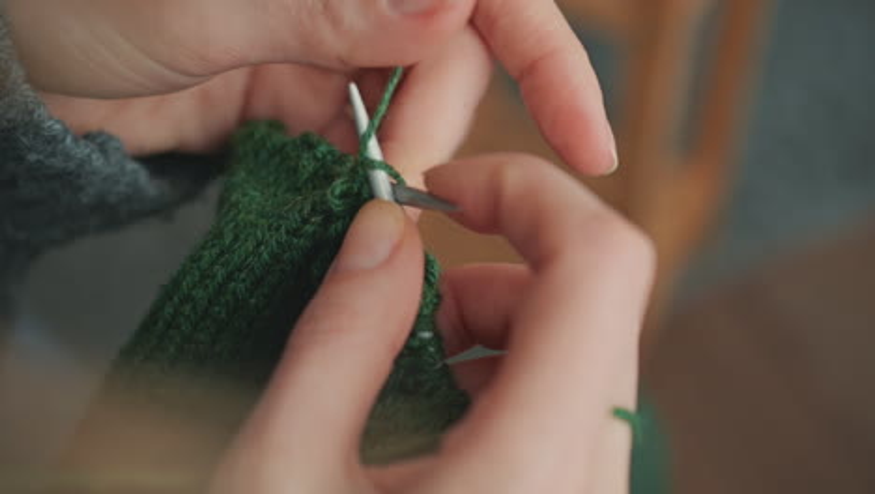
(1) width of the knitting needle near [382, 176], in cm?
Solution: 0.4 cm
